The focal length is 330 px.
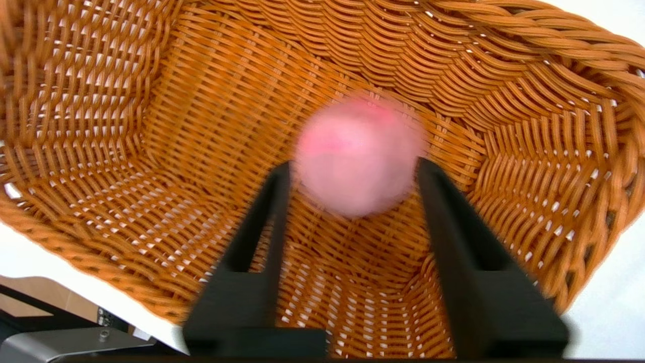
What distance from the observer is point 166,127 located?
236 mm

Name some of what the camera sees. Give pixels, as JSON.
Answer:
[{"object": "blurred peach", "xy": [359, 156]}]

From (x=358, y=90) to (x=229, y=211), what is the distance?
12.1 centimetres

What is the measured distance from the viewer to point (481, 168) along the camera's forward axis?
203 mm

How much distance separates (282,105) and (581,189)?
0.17 m

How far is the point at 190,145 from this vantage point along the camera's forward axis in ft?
0.77

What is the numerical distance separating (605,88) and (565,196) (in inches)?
1.83

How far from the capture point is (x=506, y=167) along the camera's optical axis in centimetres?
18.6

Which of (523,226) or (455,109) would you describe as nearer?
(523,226)

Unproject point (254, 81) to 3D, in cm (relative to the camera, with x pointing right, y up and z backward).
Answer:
(-4.7, 7.0, -22.3)

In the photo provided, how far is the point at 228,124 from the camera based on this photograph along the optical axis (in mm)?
230

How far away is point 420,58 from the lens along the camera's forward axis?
17.4 cm

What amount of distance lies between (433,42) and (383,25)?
26 mm

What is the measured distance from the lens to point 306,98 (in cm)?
21.8

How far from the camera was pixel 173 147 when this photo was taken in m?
0.24

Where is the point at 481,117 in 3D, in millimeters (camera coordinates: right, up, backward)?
(93, 38, -189)

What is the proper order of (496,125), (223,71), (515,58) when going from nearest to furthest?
1. (515,58)
2. (496,125)
3. (223,71)

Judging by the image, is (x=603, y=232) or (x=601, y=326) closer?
(x=603, y=232)
